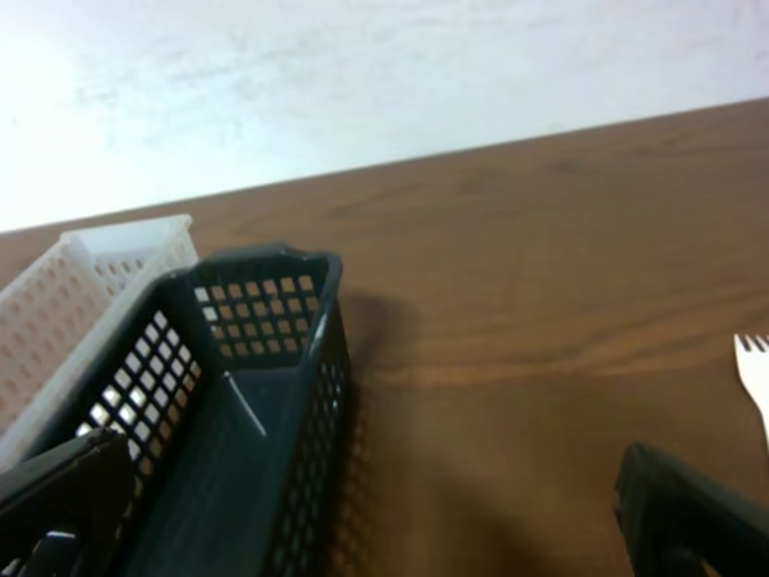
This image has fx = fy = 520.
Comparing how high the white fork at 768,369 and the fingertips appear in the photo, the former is higher.
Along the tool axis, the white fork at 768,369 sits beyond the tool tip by 15.8 centimetres.
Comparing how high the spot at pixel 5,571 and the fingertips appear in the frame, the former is lower.
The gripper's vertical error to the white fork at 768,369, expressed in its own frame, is 8.1 centimetres down.
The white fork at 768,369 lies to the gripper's right.
